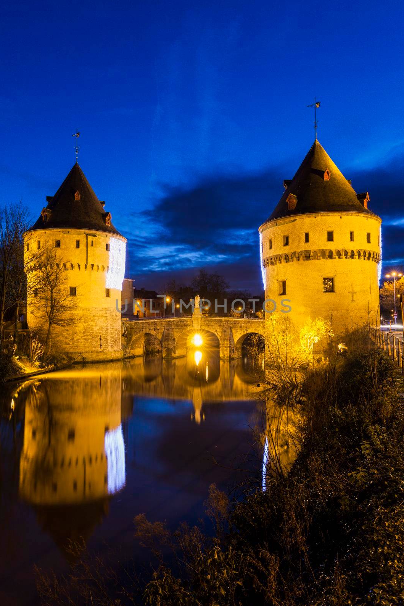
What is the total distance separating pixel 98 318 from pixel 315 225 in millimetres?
16934

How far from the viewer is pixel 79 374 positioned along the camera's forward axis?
23.2 m

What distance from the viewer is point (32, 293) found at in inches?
1087

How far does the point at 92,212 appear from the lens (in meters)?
28.5

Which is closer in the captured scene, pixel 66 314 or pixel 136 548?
pixel 136 548

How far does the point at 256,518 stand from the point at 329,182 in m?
20.6

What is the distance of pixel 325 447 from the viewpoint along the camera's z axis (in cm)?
691

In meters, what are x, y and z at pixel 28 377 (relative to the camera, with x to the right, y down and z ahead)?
(-9.78, 4.23, 21.11)

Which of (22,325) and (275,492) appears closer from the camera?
(275,492)

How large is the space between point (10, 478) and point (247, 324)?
22256mm

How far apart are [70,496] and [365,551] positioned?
648 centimetres

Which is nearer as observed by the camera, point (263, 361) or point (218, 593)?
point (218, 593)

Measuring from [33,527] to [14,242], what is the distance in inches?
750

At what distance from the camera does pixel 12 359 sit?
2079 cm

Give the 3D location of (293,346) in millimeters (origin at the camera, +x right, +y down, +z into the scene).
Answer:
(4785, 2276, 19541)

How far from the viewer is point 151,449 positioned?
11098 millimetres

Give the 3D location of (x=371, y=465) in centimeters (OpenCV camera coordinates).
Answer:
(232, 223, 513)

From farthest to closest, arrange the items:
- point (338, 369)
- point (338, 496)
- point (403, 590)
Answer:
point (338, 369) > point (338, 496) > point (403, 590)

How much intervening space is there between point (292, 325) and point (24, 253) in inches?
729

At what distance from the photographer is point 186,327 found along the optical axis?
31635 millimetres

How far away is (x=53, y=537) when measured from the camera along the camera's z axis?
21.1ft

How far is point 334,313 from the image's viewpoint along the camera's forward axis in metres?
21.0

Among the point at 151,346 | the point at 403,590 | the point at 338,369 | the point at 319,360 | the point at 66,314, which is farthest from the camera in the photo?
the point at 151,346
